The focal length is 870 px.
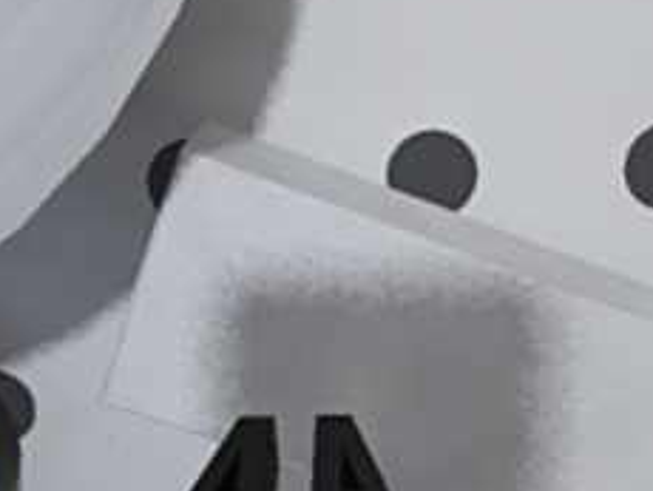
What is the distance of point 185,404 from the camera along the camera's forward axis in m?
0.160

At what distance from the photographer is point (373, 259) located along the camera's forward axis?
150mm

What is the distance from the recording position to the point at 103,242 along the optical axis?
0.183 m

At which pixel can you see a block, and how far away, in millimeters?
(489, 373), 156 millimeters

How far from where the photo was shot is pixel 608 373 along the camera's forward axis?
0.155 metres

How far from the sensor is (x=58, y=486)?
20.1cm

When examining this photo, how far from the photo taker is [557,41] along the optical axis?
0.166 m
